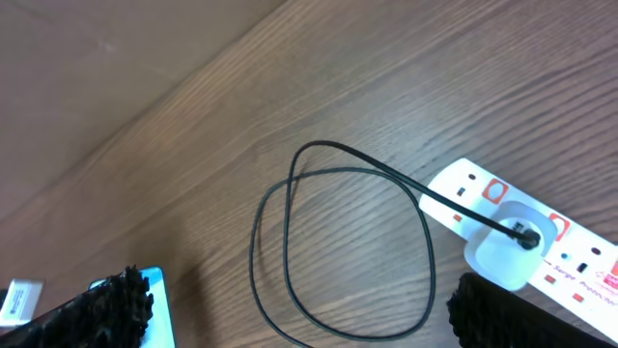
What is the forward (approach-axis) distance from the jaw tips to the socket located at x=574, y=276 in inches? Leave out the unit.
Answer:
5.0
L/R offset to the socket located at x=574, y=276 from the tips in inches?
Answer:
right by 8.7
